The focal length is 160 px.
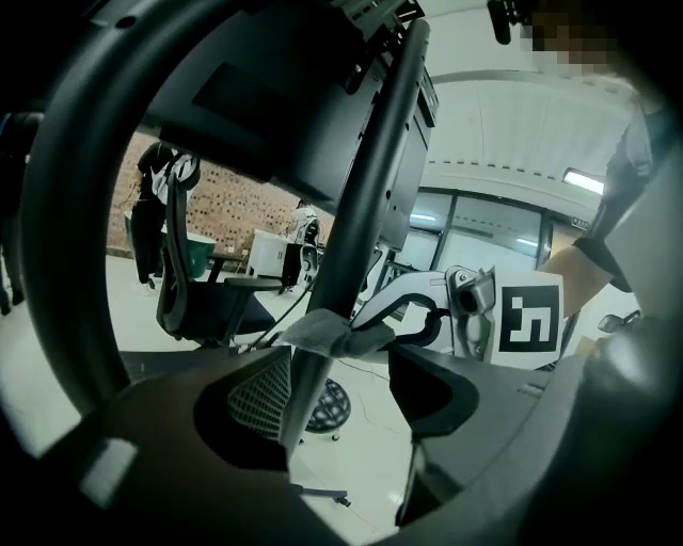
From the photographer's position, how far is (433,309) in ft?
0.48

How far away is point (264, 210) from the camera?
8.774 ft

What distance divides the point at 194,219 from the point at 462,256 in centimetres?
441.9

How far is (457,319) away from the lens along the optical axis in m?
0.13

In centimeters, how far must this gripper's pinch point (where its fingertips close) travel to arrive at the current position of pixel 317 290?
7.0

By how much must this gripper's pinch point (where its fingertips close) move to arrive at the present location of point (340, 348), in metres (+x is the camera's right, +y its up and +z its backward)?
(-0.008, -0.017, -0.025)

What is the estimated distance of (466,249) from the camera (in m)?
2.38

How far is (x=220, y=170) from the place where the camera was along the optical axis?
6.400 ft

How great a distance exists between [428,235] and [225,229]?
11.939ft

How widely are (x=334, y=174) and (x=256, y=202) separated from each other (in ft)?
9.63

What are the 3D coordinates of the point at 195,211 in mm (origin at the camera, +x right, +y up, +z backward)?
(-2217, 893, -1898)

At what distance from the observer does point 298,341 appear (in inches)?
5.16

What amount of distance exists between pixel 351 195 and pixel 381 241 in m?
0.28

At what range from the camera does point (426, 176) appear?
266.6 centimetres

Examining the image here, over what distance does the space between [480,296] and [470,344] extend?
0.05m

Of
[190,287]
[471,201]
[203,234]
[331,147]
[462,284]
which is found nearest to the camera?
[462,284]

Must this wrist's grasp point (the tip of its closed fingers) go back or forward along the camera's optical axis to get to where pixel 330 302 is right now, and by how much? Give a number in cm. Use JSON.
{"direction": "forward", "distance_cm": 4.7}

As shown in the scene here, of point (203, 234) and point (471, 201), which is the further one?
point (471, 201)

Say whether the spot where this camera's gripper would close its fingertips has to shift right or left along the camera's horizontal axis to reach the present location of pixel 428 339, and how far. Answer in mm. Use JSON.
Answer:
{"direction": "right", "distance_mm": 78}

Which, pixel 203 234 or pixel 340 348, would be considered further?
pixel 203 234

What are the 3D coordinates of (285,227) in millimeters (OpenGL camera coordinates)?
(-1102, 843, -3068)

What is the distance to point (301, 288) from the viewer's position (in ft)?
10.10

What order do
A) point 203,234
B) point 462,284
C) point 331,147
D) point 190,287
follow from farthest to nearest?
point 203,234 > point 190,287 > point 331,147 > point 462,284

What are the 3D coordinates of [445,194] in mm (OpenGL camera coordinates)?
(2091, 1507, -2724)

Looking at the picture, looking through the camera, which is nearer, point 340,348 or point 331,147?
point 340,348

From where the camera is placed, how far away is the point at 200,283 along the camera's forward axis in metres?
0.83

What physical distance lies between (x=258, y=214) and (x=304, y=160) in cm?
295.8
